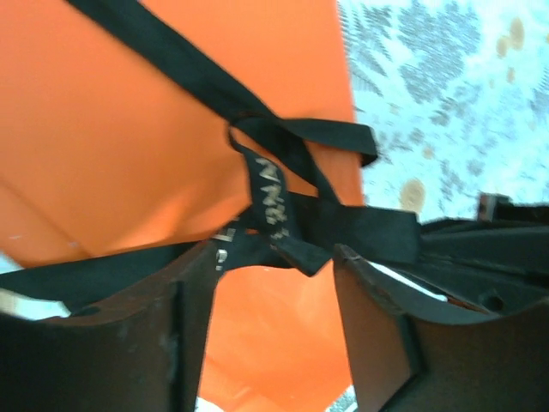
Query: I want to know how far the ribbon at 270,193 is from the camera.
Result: 17 cm.
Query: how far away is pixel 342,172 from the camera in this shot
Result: 26 cm from the camera.
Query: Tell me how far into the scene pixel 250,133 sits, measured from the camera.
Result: Close to 21 cm.
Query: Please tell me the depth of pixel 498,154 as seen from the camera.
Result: 43 cm.
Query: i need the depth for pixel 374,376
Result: I'd estimate 9 cm.
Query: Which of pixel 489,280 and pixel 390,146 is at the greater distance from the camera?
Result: It would be pixel 390,146.
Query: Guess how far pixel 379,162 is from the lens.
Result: Estimated at 33 cm.
